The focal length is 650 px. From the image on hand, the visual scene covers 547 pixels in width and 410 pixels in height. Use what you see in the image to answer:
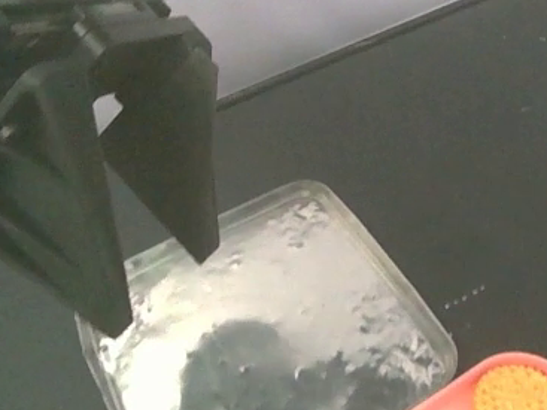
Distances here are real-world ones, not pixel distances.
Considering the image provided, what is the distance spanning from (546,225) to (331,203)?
149 mm

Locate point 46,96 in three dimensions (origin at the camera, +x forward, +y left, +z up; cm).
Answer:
(19.2, 6.4, 3.1)

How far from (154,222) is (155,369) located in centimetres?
11.7

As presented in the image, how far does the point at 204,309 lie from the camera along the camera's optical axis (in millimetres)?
421

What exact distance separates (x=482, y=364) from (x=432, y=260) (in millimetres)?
86

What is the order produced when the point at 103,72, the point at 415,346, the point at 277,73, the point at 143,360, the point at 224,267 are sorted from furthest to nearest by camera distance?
1. the point at 277,73
2. the point at 224,267
3. the point at 143,360
4. the point at 415,346
5. the point at 103,72

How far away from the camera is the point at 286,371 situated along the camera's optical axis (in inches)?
15.09

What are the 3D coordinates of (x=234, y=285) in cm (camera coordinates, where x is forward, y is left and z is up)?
(42.8, 2.3, -5.1)

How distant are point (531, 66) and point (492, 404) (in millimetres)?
319

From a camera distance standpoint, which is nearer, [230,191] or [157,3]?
[157,3]

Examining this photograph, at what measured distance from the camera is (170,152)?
0.277m

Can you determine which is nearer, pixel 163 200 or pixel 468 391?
pixel 163 200

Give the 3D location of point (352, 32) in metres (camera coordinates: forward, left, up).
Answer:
(0.655, -0.083, 0.179)

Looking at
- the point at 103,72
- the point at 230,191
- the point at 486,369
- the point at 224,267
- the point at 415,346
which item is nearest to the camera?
the point at 103,72

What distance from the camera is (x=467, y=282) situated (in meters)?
0.404

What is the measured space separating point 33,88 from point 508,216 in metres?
0.336

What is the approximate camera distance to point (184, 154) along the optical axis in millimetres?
275

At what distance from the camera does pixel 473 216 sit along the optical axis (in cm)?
43.7

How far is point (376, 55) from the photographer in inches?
22.62

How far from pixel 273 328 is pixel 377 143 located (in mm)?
176

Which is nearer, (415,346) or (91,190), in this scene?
(91,190)

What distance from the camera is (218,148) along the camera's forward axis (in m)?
0.524

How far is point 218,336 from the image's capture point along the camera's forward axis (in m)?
0.406
